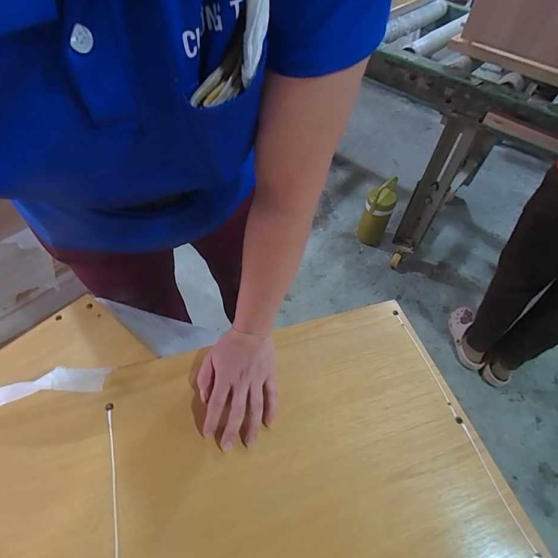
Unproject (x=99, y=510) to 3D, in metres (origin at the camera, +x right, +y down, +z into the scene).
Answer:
(-0.194, 0.250, 0.365)

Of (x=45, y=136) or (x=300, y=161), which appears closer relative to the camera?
(x=45, y=136)

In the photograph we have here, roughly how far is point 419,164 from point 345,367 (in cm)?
162.8

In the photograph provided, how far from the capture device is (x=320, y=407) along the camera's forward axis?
44.4 cm

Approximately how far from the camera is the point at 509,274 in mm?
921

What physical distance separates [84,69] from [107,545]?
425 millimetres

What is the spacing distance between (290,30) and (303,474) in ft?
1.396

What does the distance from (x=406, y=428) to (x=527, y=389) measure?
1.014 m

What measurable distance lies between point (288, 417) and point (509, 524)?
0.276 metres

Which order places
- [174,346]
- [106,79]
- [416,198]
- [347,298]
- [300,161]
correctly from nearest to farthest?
[106,79] → [300,161] → [174,346] → [416,198] → [347,298]

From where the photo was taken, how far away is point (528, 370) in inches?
45.94

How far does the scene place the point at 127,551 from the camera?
34.5 cm

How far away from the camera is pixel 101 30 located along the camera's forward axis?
0.167 meters

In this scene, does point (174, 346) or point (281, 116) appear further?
point (174, 346)

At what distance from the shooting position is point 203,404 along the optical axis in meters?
0.434

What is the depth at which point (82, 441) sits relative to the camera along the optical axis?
1.332 ft

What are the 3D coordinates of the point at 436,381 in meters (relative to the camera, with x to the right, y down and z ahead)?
(0.226, 0.146, 0.470)

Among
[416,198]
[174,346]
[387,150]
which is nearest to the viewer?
[174,346]

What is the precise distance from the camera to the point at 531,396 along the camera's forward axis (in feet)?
3.672

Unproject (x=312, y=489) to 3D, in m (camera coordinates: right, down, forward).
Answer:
(0.039, 0.245, 0.385)

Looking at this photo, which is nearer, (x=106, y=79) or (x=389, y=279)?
(x=106, y=79)

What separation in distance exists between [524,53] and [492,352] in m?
0.863

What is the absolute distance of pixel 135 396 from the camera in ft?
1.448
